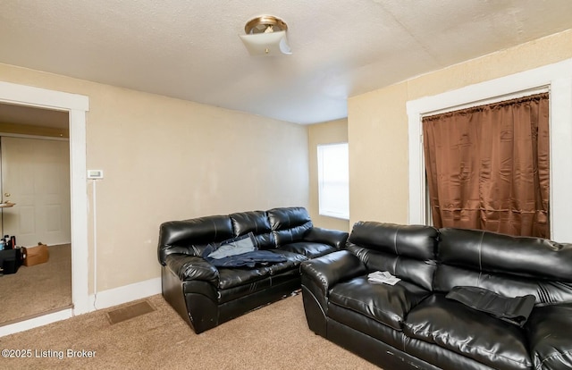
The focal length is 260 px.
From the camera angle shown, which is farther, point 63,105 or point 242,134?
point 242,134

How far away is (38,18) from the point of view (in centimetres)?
167

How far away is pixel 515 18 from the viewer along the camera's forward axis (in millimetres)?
1791

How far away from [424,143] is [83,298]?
3914mm

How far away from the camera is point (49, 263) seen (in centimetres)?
422

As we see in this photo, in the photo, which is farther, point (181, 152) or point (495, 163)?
point (181, 152)

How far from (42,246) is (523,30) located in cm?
657

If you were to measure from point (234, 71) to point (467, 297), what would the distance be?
2647 mm

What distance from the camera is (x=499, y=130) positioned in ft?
7.53

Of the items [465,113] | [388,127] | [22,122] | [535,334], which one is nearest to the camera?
[535,334]

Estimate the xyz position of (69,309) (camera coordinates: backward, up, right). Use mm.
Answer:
(-2639, -1256, -2183)

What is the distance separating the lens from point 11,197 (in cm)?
472

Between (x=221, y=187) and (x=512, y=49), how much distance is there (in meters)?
3.47

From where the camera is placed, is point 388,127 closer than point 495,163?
No

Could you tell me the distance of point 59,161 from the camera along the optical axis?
5.27 metres

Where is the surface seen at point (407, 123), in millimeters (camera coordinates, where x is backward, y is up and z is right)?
(-2883, 674, 1342)

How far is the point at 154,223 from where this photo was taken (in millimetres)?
3205

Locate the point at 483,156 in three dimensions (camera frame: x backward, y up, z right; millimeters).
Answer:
(-2396, 257, 1811)

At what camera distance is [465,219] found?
2.52 m

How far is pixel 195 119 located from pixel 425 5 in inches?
112

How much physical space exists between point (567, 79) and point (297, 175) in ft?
11.7

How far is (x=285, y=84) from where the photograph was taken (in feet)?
9.47

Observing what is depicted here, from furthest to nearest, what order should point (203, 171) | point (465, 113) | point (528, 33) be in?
point (203, 171) > point (465, 113) > point (528, 33)
